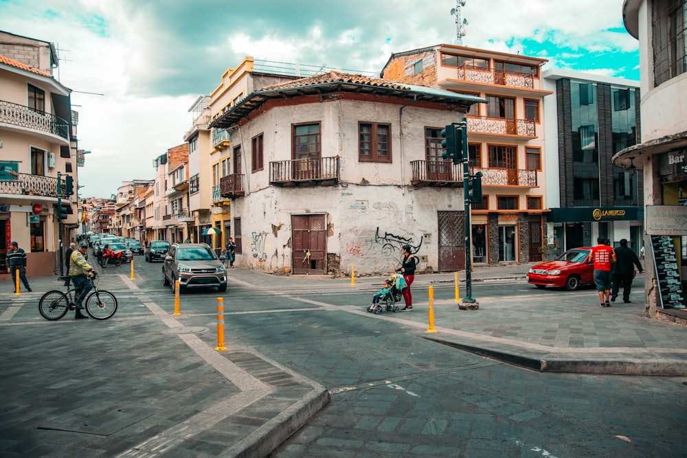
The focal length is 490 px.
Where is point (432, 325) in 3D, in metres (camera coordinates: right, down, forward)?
(1.73, 1.88, 9.65)

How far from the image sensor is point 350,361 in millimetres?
7512

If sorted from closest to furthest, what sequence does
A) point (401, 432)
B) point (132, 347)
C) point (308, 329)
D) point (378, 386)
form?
point (401, 432)
point (378, 386)
point (132, 347)
point (308, 329)

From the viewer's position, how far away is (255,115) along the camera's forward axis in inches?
1022

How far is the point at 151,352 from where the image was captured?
796 centimetres

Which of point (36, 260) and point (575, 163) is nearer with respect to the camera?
point (36, 260)

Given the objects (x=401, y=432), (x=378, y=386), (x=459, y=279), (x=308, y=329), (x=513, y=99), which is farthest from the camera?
(x=513, y=99)

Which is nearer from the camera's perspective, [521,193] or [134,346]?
[134,346]

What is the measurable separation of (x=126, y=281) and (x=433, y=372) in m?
18.2

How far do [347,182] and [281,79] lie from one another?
35.4ft

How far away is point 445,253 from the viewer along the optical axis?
2541 cm

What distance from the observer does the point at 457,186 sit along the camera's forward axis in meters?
25.4

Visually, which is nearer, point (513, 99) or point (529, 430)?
point (529, 430)

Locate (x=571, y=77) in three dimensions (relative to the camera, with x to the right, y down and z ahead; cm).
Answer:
(1506, -999, 3272)

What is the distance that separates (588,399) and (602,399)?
160 mm

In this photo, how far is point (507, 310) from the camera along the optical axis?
12.0m

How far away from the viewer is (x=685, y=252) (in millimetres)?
11039

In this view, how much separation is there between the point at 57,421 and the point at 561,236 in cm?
3309

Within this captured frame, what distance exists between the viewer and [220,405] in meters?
5.21

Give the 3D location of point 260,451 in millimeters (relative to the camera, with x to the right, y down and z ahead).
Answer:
(-701, 1886, 4191)

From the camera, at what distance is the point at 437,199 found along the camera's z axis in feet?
82.1

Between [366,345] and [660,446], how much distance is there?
16.0 ft

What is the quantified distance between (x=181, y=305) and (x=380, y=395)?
9502 mm
